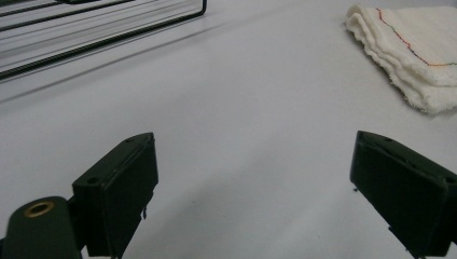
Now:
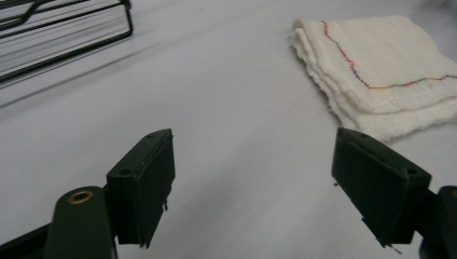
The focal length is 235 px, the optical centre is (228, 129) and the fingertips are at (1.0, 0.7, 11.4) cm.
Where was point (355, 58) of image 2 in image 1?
[410, 40]
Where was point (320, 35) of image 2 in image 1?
[376, 19]
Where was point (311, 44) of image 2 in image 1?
[369, 27]
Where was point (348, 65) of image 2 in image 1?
[405, 46]
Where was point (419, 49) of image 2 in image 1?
out of view
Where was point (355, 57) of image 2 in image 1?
[410, 39]
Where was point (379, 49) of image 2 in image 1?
[433, 33]
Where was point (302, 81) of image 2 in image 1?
[360, 60]
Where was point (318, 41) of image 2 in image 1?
[375, 24]
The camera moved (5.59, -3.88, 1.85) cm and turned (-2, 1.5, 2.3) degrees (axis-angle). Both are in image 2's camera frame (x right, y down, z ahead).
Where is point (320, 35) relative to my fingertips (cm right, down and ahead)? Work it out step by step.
Match in image 1: (376, 19)
Lens distortion: small
Without the rotation = (376, 19) rotated by (2, -1.5, -2.3) degrees = (365, 5)
Shift in x = 365 - 320 = 45 px
Pixels from centre = 365 - 228 = 137 px
Depth = (focal length * move right - pixels from centre * move ahead) / shift = (235 * 5.59 - 137 * 1.85) / 45 = (1313.65 - 253.45) / 45 = 1060.2 / 45 = 23.6 cm
Right of the camera: about 9.3 cm
Down from the camera: about -9.6 cm
Offset = (right, down, depth) - fingertips = (9.3, -9.6, 23.6) - (1.0, 0.7, 11.4) = (8.3, -10.3, 12.2) cm
If I closed now, would that point be between the fingertips? no
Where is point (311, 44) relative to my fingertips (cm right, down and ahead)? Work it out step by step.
Match in image 1: (369, 27)
Lens distortion: small
Without the rotation = (369, 27) rotated by (2, -1.5, -2.3) degrees = (359, 13)
Shift in x = 359 - 311 = 48 px
Pixels from centre = 359 - 228 = 131 px
Depth = (focal length * move right - pixels from centre * move ahead) / shift = (235 * 5.59 - 131 * 1.85) / 48 = (1313.65 - 242.35) / 48 = 1071.3 / 48 = 22.3 cm
Right of the camera = (x - centre x) * depth / focal length = (311 - 228) * 22.3 / 235 = 7.9 cm
Down from the camera = (y - centre y) * depth / focal length = (44 - 129) * 22.3 / 235 = -8.1 cm
Offset = (right, down, depth) - fingertips = (7.9, -8.1, 22.3) - (1.0, 0.7, 11.4) = (6.9, -8.8, 10.9) cm
If I closed now, would that point be between the fingertips? no
